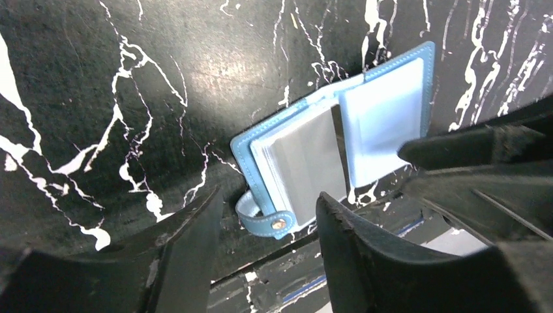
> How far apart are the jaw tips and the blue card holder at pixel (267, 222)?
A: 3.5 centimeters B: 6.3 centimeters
A: 3.5 centimeters
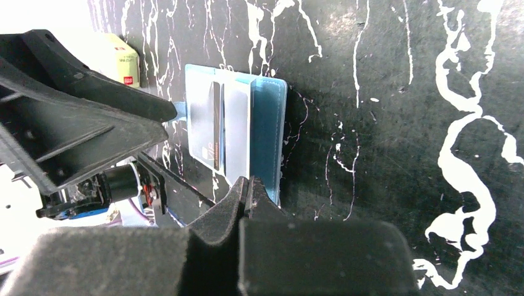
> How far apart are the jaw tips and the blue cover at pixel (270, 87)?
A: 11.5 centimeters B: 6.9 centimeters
B: 6.9 centimeters
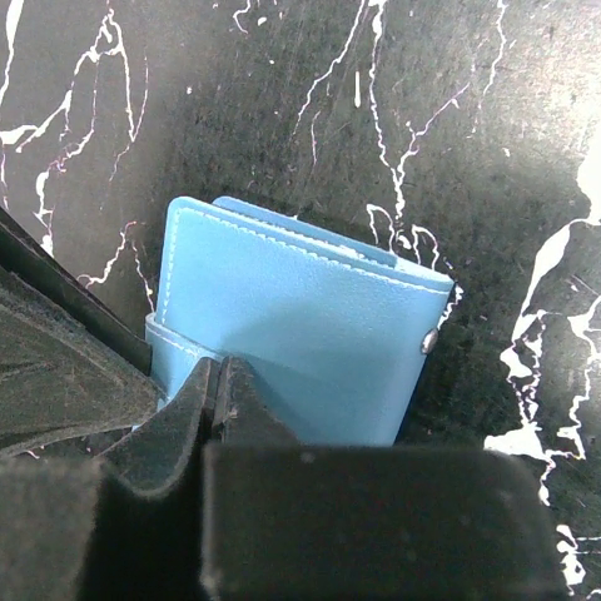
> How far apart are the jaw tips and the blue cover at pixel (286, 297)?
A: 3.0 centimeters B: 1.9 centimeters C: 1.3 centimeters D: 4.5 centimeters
A: 3.0 centimeters
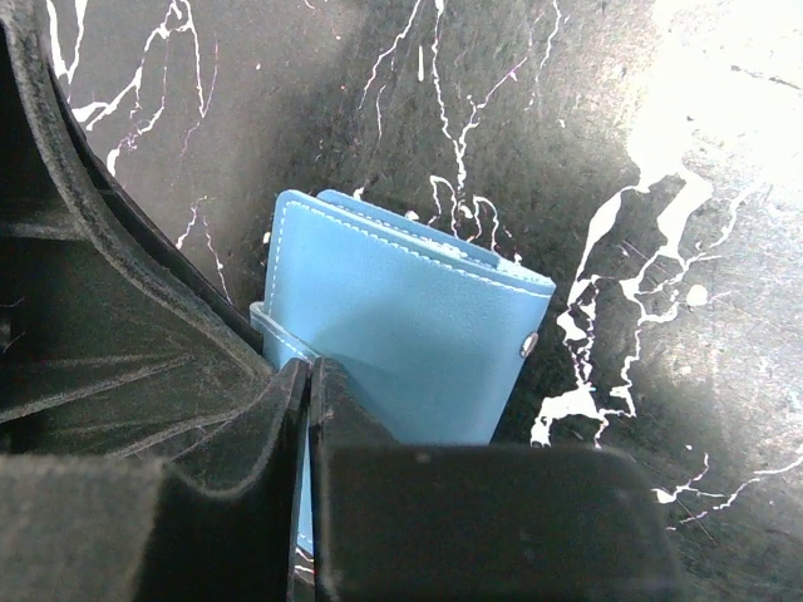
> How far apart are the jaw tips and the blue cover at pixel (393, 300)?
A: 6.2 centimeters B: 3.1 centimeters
B: 3.1 centimeters
